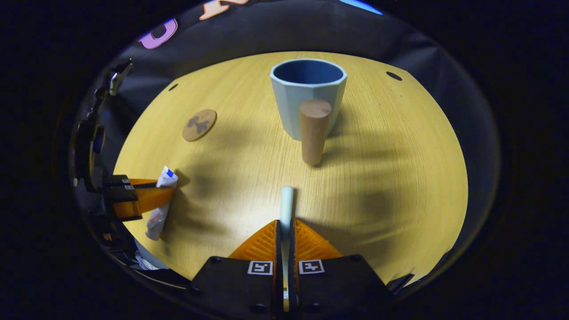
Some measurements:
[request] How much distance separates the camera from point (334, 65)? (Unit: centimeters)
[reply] ~11.8 centimeters.
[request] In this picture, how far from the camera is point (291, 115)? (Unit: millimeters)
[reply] ~152 millimeters.
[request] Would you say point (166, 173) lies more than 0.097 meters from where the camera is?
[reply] Yes.
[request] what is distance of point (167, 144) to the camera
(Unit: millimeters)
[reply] ~241 millimeters.
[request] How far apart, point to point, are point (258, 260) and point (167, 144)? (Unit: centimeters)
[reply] ~33.0 centimeters.
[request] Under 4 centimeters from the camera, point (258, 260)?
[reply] No.
